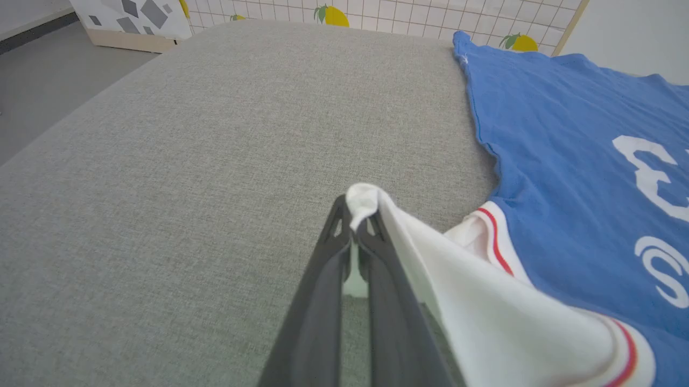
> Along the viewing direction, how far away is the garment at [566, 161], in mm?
194 mm or so.
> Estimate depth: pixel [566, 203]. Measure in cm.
Around 16.4 cm.
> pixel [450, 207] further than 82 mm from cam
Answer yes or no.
Yes.
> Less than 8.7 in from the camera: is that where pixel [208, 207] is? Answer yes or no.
Yes.
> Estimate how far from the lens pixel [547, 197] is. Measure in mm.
Estimated at 169 mm.
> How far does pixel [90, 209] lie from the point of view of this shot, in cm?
It's 17.7 cm away.
